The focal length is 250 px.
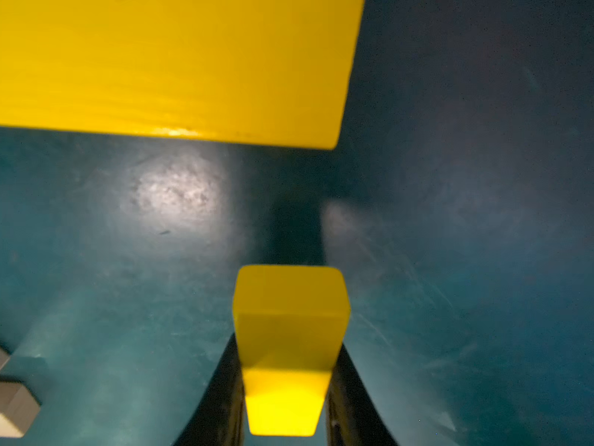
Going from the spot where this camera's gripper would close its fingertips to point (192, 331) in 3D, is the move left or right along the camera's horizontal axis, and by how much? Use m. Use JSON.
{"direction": "left", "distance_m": 0.041}

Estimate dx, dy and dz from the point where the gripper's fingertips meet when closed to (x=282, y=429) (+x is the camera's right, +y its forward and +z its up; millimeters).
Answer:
(2, 11, -33)

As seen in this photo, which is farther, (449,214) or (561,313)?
(561,313)

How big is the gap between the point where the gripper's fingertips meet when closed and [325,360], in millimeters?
27

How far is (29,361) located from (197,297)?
10.4 centimetres

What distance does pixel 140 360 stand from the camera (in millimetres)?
124

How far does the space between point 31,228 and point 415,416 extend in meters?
0.226

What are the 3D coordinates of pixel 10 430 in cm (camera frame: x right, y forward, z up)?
(-15.9, 12.8, -10.7)

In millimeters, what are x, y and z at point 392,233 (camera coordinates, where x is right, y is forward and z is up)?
(34, 93, -3)

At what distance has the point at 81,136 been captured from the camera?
0.065 meters

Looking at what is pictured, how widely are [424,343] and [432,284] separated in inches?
1.51

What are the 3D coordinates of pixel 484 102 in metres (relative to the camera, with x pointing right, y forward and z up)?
(0.050, 0.072, 0.031)

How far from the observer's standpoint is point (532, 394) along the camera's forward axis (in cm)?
16.6

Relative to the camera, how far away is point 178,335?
0.115 metres

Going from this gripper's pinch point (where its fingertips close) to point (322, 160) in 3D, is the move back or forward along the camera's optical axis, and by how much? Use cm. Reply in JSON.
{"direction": "back", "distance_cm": 2.0}

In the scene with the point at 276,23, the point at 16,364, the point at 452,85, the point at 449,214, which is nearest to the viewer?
the point at 276,23

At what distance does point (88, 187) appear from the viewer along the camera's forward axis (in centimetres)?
7.3

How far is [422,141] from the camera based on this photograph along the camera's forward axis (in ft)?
0.249

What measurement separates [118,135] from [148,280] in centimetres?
5.4

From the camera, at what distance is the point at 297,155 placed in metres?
0.075

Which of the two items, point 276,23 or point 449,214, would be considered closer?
point 276,23

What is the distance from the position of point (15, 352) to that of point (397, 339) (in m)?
0.188

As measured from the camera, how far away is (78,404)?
14.4cm

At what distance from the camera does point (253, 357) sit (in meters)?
0.074

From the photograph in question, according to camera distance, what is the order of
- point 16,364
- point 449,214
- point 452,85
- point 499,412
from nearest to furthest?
point 452,85 → point 449,214 → point 16,364 → point 499,412

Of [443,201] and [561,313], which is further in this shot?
[561,313]
